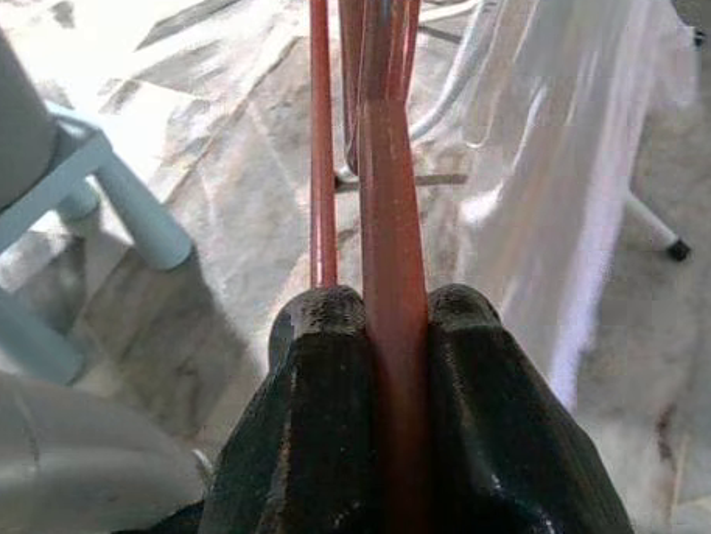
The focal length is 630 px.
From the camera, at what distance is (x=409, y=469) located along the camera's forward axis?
0.067 m

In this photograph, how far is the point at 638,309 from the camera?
2.947 feet

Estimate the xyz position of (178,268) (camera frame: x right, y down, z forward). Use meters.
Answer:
(-0.304, 0.004, 1.094)

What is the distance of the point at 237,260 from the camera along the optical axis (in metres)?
1.078

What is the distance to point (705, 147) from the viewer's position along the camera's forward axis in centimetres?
104.3

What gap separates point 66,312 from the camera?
1085 mm

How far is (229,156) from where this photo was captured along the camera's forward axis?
48.36 inches

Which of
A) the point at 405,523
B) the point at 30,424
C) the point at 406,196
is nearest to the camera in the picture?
the point at 405,523

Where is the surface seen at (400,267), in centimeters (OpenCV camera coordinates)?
(0.6, 0.0, 8.7)

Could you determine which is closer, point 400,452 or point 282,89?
point 400,452

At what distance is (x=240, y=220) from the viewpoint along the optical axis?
44.51 inches

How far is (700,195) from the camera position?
3.240 ft

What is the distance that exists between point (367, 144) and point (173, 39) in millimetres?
1519

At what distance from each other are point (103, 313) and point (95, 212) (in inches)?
9.49

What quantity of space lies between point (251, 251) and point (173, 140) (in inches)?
13.81

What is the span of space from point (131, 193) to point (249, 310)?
0.258 metres

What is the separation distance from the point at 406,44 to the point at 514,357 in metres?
0.070

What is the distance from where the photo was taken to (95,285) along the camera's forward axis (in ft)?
3.630

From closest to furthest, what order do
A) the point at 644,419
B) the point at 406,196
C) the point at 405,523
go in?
the point at 405,523
the point at 406,196
the point at 644,419

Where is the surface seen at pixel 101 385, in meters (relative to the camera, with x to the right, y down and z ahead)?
(-0.394, 0.185, 0.986)

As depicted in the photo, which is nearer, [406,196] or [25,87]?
[406,196]

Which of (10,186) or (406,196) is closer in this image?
(406,196)

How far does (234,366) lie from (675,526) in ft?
2.088
